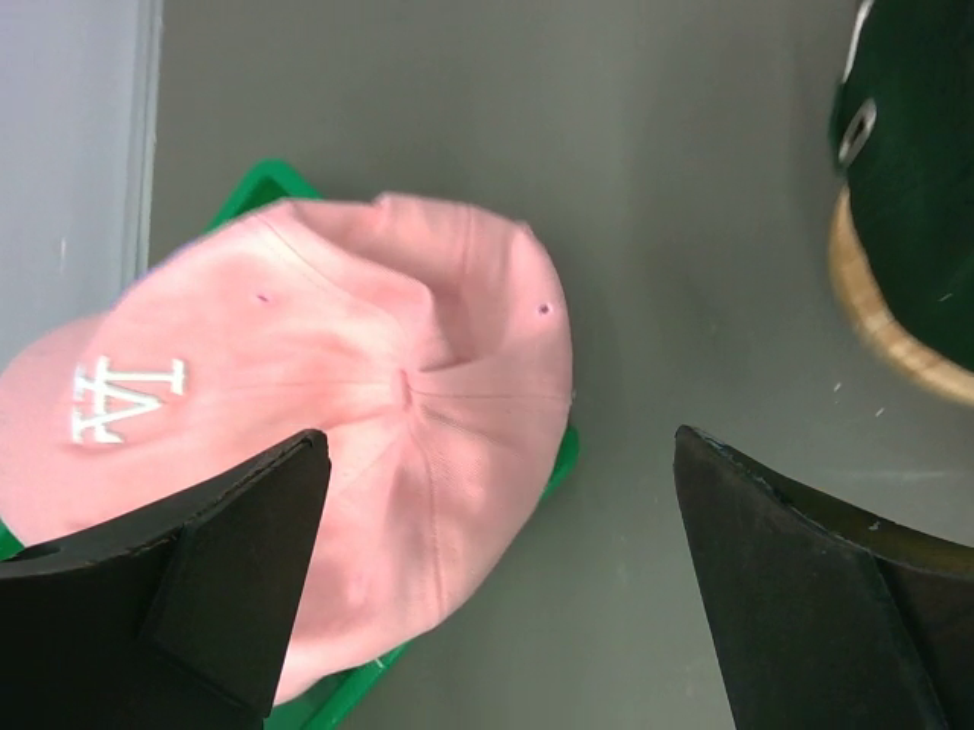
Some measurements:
Does moving the pink cap at column 397, row 326 to where the green tray at column 271, row 181 is mean moving it farther from the camera or closer to the camera?
(A) farther (B) closer
Answer: A
With respect to the picture, does the green tray at column 271, row 181 head down or up to reach the pink cap at column 397, row 326?
(A) down (B) up
Answer: A
Is the pink cap at column 397, row 326 farther left than the robot hand?
(A) No (B) Yes
Answer: B
Based on the image, should the gripper go left or right to retreat from the green tray at column 271, row 181?
(A) right (B) left
Answer: A
